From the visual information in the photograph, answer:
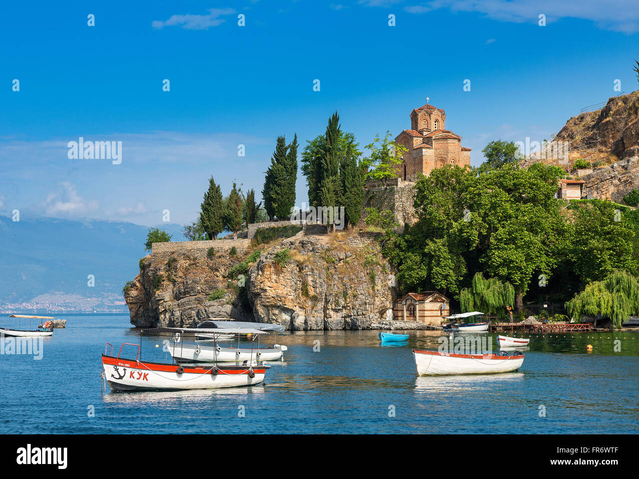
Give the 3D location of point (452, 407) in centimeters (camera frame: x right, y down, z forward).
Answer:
(597, 755, 2510)

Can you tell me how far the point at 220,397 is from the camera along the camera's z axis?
92.5 feet

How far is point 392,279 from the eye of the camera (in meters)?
73.2

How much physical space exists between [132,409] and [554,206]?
60.1 meters

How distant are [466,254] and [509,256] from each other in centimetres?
908

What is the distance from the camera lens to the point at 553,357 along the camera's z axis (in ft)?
135

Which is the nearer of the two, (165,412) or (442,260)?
(165,412)

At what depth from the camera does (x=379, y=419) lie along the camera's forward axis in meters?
23.1

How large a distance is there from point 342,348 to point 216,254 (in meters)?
35.2

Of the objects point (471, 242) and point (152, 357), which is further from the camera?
point (471, 242)

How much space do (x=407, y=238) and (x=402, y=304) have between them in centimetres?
892

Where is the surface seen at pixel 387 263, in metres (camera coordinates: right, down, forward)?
(8.99, 3.21, 73.66)

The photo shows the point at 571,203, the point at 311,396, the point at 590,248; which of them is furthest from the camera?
the point at 571,203

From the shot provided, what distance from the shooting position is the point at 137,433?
20.8 meters

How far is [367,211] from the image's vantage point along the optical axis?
3124 inches

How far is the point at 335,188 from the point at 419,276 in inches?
651

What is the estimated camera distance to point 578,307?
60.2 metres

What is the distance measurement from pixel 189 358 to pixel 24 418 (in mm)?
16269

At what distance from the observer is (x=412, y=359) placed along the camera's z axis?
41.5 meters

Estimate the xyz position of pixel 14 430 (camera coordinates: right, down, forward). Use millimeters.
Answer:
(-12130, 7591, 22170)

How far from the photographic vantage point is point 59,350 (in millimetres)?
54241
